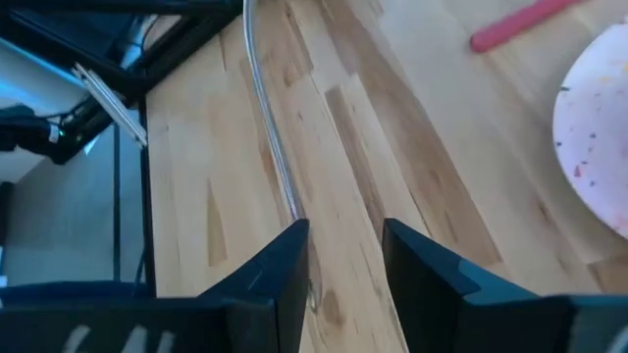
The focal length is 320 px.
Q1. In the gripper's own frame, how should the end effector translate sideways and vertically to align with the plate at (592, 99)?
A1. right 20.0 cm, up 2.7 cm

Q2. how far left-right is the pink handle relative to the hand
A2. right 15.6 cm

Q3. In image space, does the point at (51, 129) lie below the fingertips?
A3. no

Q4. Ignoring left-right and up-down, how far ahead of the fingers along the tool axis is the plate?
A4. 15.3 cm

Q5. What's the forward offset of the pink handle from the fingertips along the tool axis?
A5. 23.2 cm

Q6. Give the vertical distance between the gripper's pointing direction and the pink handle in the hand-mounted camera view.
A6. up 7.8 cm

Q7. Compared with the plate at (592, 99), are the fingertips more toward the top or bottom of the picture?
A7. bottom

